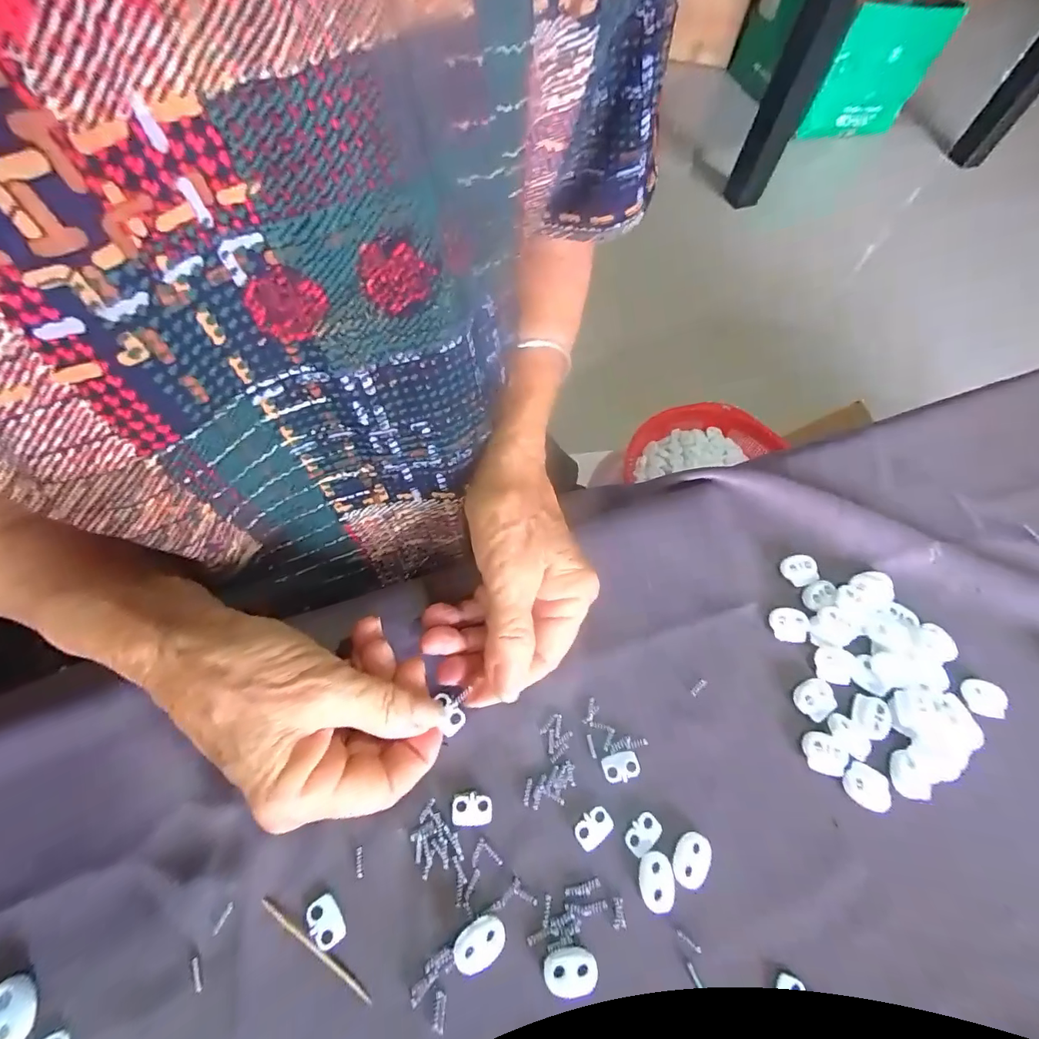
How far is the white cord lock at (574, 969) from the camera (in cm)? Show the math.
Edge pixels: (542, 973), (598, 973)
Real span ≈ 2.4 cm
Apparent span = 598 − 542 = 56 px
Focal length ≈ 490 px
Distance from the camera = focal length × real span ÷ apparent span = 490 × 2.4 ÷ 56 = 21.0 cm
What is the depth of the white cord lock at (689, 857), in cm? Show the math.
Edge pixels: (691, 831), (691, 890)
Real span ≈ 2.8 cm
Apparent span = 890 − 831 = 59 px
Distance from the camera = focal length × real span ÷ apparent span = 490 × 2.8 ÷ 59 = 23.3 cm
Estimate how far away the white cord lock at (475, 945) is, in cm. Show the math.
Edge pixels: (456, 968), (502, 922)
Real span ≈ 2.8 cm
Apparent span = √((502 − 456)² + (968 − 922)²) = 65 px
Distance from the camera = focal length × real span ÷ apparent span = 490 × 2.8 ÷ 65 = 21.1 cm
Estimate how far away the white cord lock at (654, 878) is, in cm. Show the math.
Edge pixels: (652, 850), (660, 914)
Real span ≈ 3.0 cm
Apparent span = √((660 − 652)² + (914 − 850)²) = 64 px
Distance from the camera = focal length × real span ÷ apparent span = 490 × 3.0 ÷ 64 = 23.0 cm
